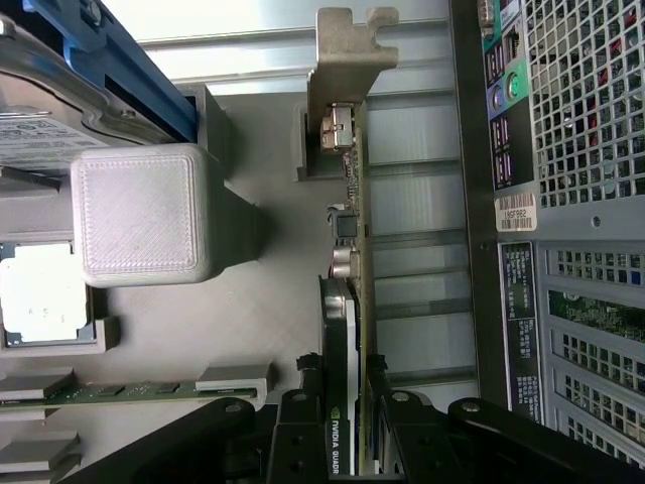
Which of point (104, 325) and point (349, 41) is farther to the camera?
point (104, 325)

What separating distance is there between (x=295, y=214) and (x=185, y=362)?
4.04 inches

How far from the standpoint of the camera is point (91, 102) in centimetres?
11.0

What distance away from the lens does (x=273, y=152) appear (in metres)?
0.220

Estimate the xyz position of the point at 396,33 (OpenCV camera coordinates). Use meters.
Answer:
(0.042, -0.120, 0.222)

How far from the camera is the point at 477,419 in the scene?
0.313ft

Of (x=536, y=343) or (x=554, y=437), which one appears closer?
(x=554, y=437)

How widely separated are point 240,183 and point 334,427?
0.448ft

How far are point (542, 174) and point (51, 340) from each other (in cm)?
24.9

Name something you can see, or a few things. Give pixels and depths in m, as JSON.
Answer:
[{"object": "card", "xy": [342, 303], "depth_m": 0.143}]

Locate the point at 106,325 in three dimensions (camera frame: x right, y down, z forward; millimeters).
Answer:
(-114, 41, 208)

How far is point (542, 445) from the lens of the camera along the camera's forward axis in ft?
0.278

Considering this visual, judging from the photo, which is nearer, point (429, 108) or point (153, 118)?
point (153, 118)

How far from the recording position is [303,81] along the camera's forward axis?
22.3 cm

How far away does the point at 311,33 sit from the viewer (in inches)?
8.75

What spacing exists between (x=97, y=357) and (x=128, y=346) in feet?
0.060

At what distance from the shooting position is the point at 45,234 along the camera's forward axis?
207mm

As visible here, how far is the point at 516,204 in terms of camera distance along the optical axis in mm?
187
